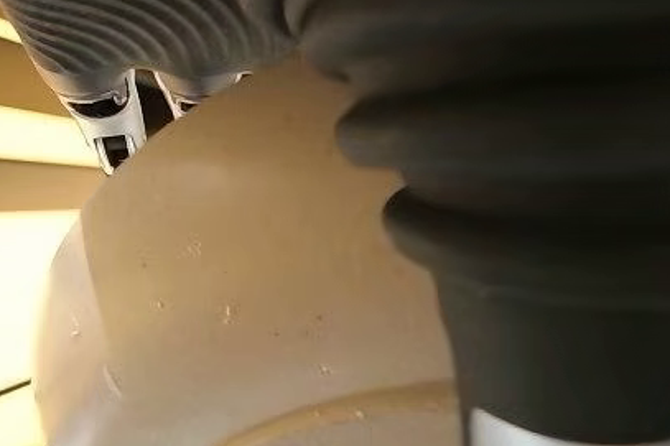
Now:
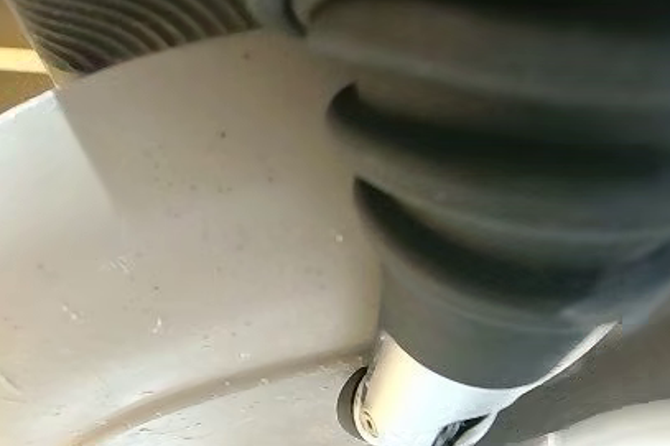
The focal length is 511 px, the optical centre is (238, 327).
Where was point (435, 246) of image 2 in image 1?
on the gripper
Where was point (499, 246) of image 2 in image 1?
on the gripper
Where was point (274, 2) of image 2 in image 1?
on the gripper
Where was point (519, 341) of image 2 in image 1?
on the gripper
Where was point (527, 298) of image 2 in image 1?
on the gripper
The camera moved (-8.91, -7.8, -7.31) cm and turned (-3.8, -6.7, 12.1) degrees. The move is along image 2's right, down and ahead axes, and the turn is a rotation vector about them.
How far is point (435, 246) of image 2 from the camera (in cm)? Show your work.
Same point in image 1: it moves with the camera, so can't triangulate
Depth by eye ≈ 7.1 cm
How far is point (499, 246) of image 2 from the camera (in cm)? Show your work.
Same point in image 1: it moves with the camera, so can't triangulate
Depth by eye ≈ 6.7 cm
